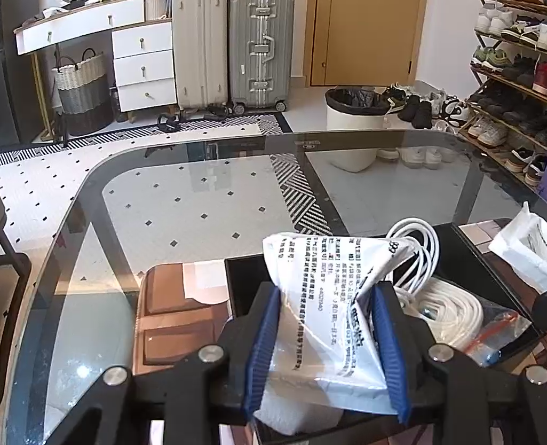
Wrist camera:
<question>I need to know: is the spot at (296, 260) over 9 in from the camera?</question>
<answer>No</answer>
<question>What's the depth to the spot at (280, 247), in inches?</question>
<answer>~5.4 in</answer>
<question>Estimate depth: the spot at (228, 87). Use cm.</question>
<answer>~176.0 cm</answer>
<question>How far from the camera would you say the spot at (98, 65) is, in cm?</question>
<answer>~156.9 cm</answer>
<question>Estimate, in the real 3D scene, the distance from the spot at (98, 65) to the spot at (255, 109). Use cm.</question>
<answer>~101.2 cm</answer>
